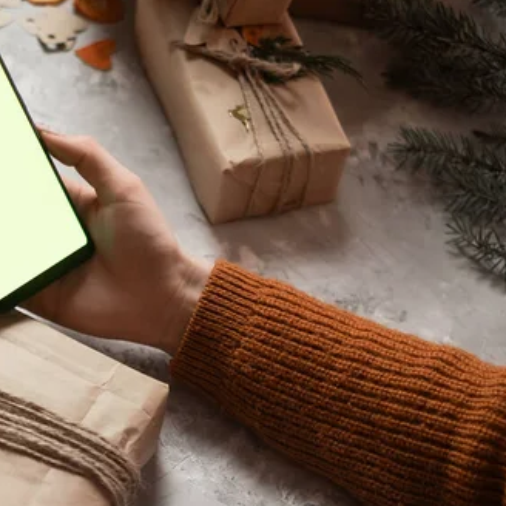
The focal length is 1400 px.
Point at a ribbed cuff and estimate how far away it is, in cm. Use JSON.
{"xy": [216, 329], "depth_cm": 76.5}
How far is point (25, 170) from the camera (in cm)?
75.9
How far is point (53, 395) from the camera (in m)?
0.711
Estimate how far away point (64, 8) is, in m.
0.931
